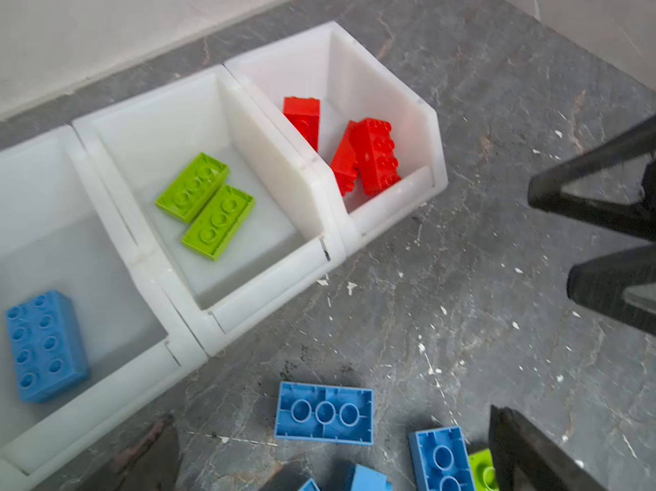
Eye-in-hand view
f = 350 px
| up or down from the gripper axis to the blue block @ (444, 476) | down |
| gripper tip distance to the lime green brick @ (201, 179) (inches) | 10.7 |
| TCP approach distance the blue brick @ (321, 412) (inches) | 4.0 |
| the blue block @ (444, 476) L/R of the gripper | right |
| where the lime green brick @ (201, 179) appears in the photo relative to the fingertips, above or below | above |
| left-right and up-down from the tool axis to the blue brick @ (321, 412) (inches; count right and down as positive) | [-0.4, 4.6] |
